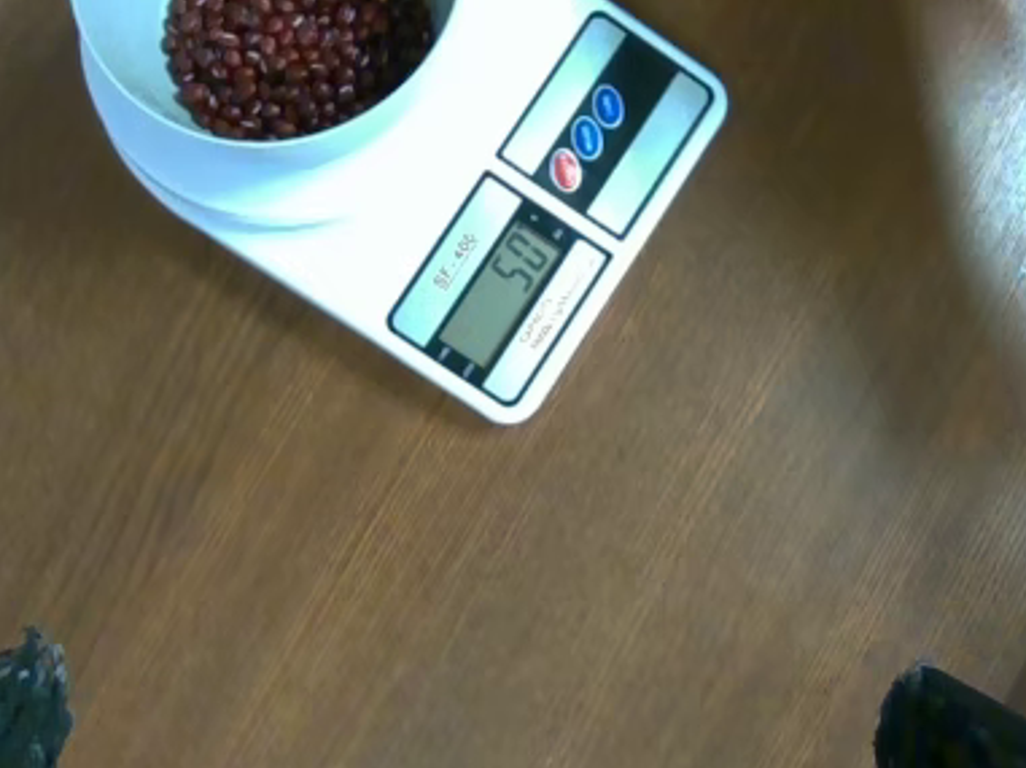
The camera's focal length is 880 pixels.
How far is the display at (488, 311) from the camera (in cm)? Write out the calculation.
Physical size ≈ 5.1 cm
Opposite edges: (461, 352), (539, 236)
Apparent size = √((539 − 461)² + (352 − 236)²) = 140 px
Depth = focal length × physical size / apparent size = 880 × 5.1 / 140 = 32.1 cm
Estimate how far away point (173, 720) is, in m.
0.32
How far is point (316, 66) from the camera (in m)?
0.29
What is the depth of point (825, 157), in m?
0.34
